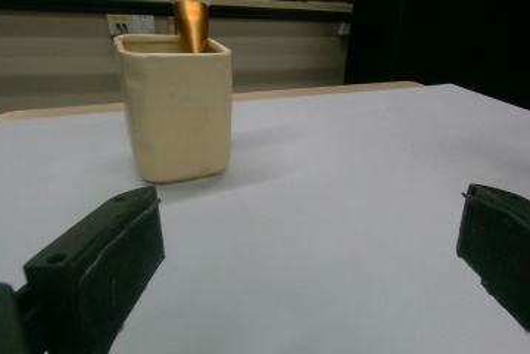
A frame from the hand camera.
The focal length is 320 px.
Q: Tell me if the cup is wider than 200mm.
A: No
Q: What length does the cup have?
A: I'd guess 131mm.
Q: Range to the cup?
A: Its depth is about 232mm.
